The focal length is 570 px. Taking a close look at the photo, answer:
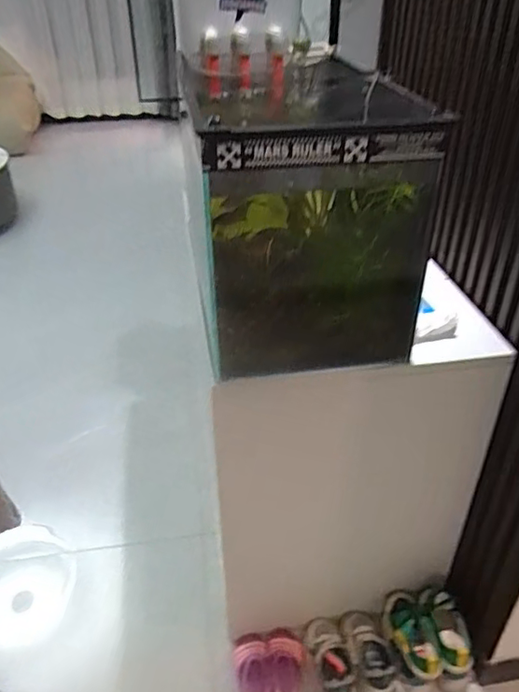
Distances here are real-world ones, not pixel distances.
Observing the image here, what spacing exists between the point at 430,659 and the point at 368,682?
0.130 meters

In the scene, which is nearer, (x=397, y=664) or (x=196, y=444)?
(x=397, y=664)

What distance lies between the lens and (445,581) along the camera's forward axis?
1.183 m

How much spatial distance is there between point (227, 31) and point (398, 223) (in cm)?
65.7

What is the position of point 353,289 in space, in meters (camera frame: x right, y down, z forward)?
(0.139, -0.083, 0.847)

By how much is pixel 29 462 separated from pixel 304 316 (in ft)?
3.966

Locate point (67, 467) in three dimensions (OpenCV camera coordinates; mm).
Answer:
(-583, 369, 1743)

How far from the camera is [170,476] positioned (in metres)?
1.710

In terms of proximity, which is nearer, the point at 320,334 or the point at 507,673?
the point at 320,334

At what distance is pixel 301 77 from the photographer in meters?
1.107

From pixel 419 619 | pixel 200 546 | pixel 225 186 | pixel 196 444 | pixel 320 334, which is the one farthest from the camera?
pixel 196 444

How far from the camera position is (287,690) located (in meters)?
1.127

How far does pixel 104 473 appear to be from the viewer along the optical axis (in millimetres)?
1719

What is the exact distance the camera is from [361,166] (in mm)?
705

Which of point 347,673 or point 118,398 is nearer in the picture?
point 347,673

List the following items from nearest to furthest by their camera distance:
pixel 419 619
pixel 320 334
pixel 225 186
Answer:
pixel 225 186 → pixel 320 334 → pixel 419 619

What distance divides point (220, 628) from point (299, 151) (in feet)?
3.467

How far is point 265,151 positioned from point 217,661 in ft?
3.511

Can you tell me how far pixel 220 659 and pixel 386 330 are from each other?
829 mm

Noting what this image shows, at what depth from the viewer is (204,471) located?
1701mm

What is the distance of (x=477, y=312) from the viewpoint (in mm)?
988

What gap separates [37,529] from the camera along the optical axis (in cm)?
157.9

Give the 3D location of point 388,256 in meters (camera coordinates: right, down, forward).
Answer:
(0.182, -0.126, 0.804)
